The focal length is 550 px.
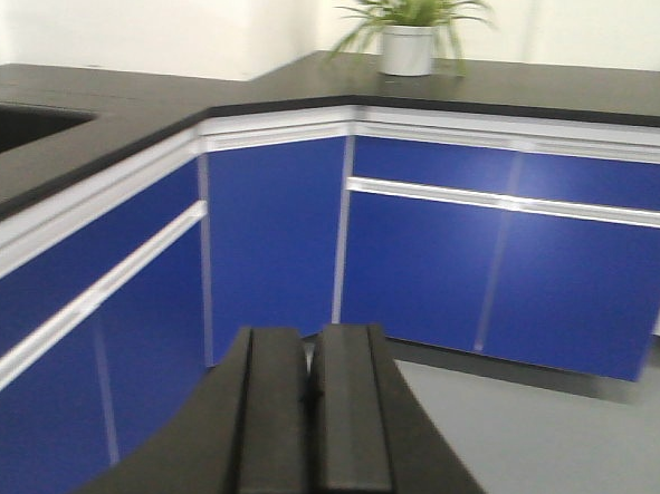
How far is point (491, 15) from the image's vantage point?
1.790m

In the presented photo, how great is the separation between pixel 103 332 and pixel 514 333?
104.3cm

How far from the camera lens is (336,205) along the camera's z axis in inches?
56.31

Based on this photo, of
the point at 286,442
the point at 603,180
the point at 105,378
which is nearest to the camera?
the point at 286,442

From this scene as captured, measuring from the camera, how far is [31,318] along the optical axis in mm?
730

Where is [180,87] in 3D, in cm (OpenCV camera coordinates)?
(-34.4, -36.8, 124.7)

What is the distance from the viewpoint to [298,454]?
8.0 centimetres

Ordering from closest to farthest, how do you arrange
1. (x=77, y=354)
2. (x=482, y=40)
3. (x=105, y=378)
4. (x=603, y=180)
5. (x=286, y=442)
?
(x=286, y=442) < (x=77, y=354) < (x=105, y=378) < (x=603, y=180) < (x=482, y=40)

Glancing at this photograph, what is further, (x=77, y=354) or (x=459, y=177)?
(x=459, y=177)

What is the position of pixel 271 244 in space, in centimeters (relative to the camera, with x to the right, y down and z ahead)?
(-14.5, -0.5, 137.5)

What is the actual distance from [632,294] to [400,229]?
1.877 ft

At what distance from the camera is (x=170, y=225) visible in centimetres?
108.4

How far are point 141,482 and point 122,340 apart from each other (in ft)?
3.224

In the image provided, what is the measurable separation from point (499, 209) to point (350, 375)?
1.322 m

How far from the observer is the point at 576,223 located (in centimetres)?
132.5

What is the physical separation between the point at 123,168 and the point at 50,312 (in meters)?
0.247

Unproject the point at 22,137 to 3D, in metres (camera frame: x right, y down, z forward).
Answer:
(-0.595, -0.212, 1.048)

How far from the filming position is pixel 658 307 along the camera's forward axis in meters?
1.369

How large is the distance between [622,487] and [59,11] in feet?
5.628

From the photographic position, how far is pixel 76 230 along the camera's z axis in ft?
2.579

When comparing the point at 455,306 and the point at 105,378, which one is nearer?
the point at 105,378

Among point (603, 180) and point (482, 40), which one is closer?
point (603, 180)

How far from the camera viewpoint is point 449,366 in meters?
1.649
